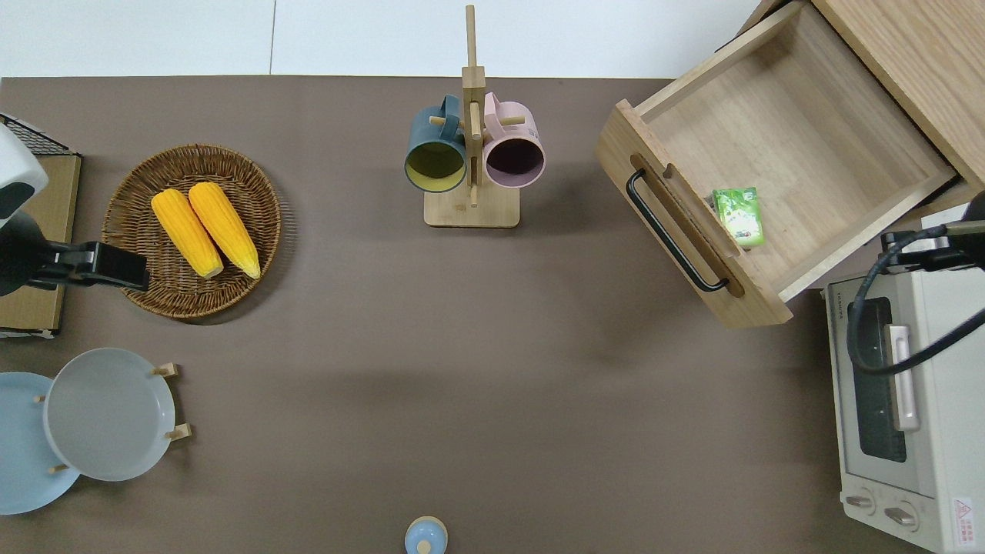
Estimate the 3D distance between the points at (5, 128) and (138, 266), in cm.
15.0
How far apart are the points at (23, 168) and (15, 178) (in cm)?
0.8
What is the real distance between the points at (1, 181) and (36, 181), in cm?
1.8
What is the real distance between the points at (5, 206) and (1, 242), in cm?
4.2
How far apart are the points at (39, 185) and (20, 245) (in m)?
0.065
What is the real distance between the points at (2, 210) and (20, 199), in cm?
1.2
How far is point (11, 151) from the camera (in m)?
0.353
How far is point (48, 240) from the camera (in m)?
0.444
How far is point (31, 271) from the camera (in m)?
0.409
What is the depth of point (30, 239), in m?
0.405
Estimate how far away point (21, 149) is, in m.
0.358
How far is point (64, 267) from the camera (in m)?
0.433
